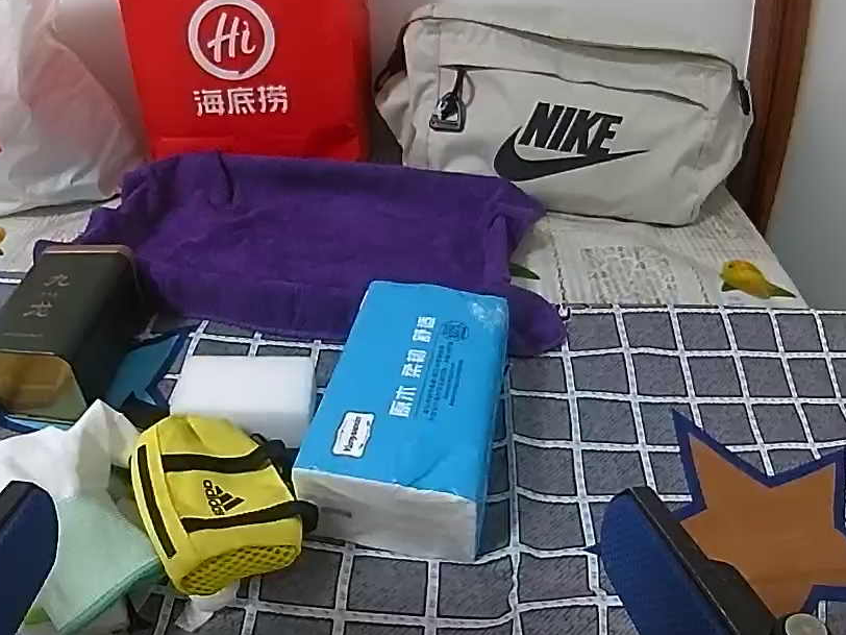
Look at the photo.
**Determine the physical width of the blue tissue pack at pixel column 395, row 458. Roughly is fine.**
9 cm

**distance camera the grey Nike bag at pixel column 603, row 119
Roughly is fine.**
52 cm

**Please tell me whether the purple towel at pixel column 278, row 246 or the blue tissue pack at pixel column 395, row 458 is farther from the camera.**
the purple towel

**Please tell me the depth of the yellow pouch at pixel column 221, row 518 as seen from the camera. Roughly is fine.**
28 cm

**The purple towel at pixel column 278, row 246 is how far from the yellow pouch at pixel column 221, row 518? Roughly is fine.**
30 cm

